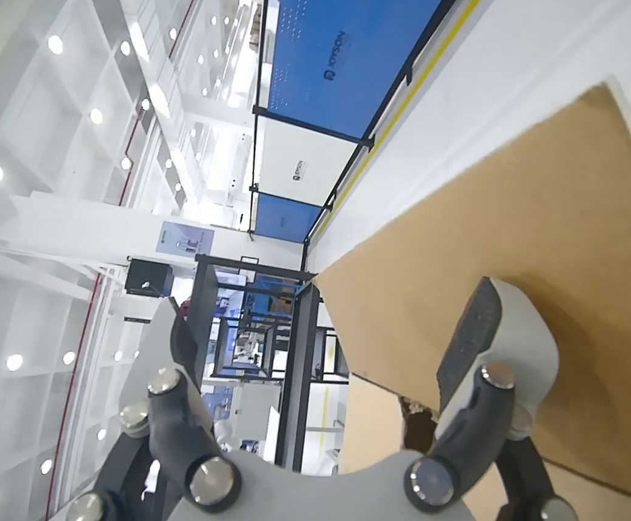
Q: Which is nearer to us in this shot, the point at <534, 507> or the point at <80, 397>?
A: The point at <534, 507>.
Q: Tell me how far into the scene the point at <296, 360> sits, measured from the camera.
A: 1.0 meters.
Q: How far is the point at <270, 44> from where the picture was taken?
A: 2.2 meters.
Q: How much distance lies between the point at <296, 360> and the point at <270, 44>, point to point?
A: 2.3 meters.
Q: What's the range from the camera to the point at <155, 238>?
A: 3.9 meters.
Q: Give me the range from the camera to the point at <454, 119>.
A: 1.7 meters.
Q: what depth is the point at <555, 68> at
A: 1.0 meters.
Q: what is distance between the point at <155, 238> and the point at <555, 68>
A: 4.2 meters.
